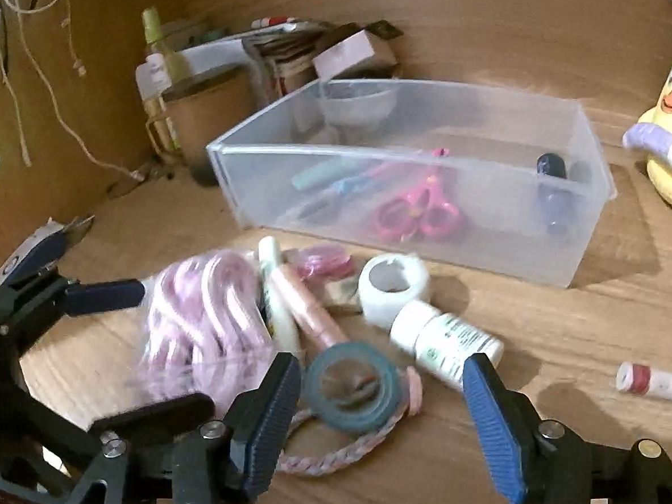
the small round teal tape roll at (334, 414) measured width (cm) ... 4.0
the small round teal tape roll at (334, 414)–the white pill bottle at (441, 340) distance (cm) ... 5.6
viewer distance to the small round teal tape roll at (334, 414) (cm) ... 13.8
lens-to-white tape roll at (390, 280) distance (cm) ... 19.5
